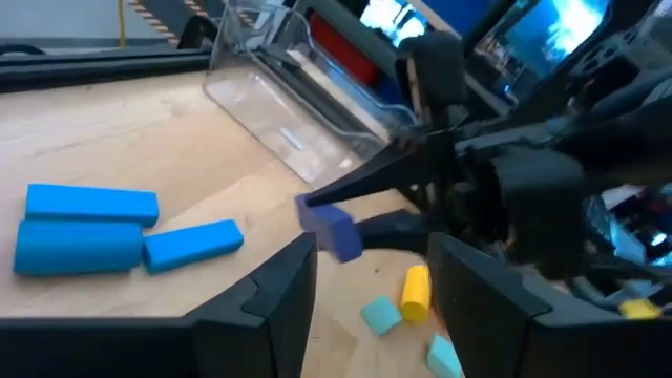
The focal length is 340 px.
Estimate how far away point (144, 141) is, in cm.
31.3
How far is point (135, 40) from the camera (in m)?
1.886
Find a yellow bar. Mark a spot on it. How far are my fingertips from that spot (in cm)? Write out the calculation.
Where the fingertips would meet: at (370, 251), depth ≈ 11.0 cm
Yellow bar: at (416, 294), depth ≈ 35.2 cm
Ahead = object depth - fingertip depth = 35.2 - 11.0 = 24.2 cm
Right of the fingertips ≈ 7.0 cm
Down from the fingertips ≈ 8.7 cm
Total distance = sqrt(ahead^2 + right^2 + down^2) = sqrt(24.2^2 + 7.0^2 + 8.7^2) = 26.7 cm
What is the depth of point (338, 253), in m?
0.181
